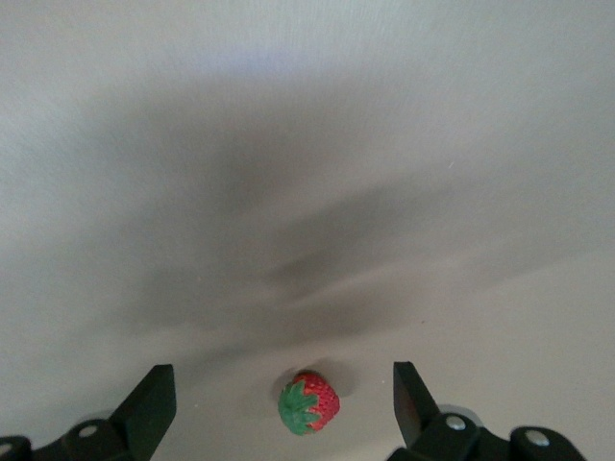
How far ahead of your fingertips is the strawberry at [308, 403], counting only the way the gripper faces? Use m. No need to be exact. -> 0.04 m
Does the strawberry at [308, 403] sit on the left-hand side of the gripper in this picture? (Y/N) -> N
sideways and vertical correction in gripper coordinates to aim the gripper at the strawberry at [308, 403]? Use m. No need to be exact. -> right by 0.01 m; down by 0.04 m
